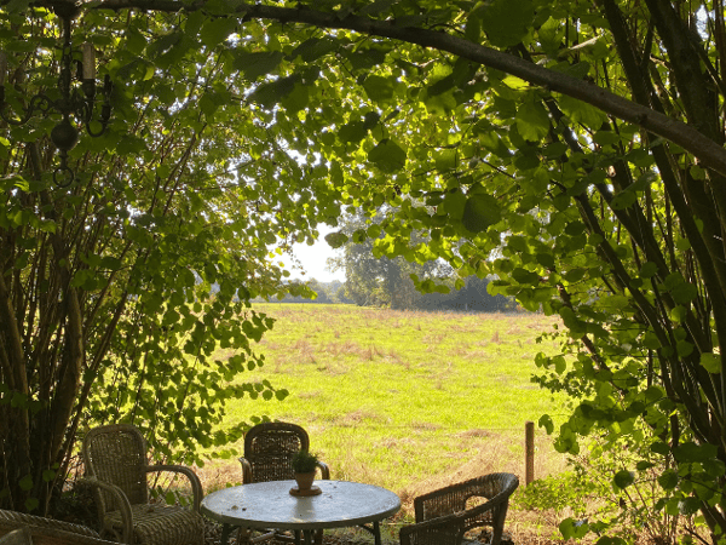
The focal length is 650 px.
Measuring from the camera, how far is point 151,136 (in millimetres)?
3651

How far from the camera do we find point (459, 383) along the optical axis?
1417 centimetres

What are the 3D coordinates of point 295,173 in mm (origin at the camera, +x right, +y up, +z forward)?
(-299, 441, 2932)

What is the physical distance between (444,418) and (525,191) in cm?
1031

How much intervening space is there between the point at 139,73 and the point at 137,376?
226cm

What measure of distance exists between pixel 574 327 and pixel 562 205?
0.26 meters

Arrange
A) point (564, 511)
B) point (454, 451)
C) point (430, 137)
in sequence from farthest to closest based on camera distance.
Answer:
point (454, 451)
point (564, 511)
point (430, 137)

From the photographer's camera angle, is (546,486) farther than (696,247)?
Yes

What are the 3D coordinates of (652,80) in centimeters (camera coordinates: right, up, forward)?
(76, 50, 170)

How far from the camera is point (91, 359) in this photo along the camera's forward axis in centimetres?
393

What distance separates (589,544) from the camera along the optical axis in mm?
4197

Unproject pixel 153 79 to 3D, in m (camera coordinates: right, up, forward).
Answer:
(-0.72, 0.66, 2.26)

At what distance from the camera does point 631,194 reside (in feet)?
3.86

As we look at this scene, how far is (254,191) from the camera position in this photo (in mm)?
3244

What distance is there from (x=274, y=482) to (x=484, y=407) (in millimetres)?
9237

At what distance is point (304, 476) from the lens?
3.12 metres

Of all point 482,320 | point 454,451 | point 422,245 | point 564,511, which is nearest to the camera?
point 422,245

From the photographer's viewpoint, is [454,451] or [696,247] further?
[454,451]

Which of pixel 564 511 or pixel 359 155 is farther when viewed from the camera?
pixel 564 511

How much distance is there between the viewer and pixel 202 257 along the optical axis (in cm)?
312

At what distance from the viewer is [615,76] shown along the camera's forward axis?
2181 mm

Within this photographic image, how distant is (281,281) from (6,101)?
5.06 feet

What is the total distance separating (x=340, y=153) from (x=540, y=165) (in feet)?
4.83
